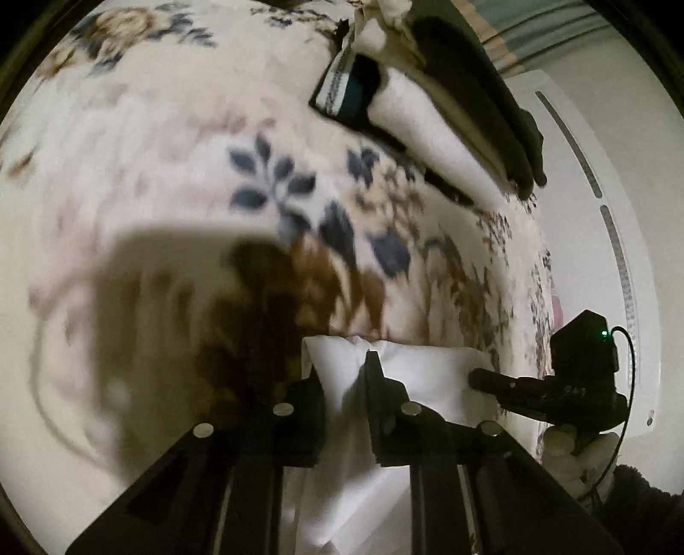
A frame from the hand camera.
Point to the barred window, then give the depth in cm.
This photo doesn't show any barred window.
please estimate depth for the point at x=259, y=436
I need it in cm.
It's roughly 6.7 cm from the lens.
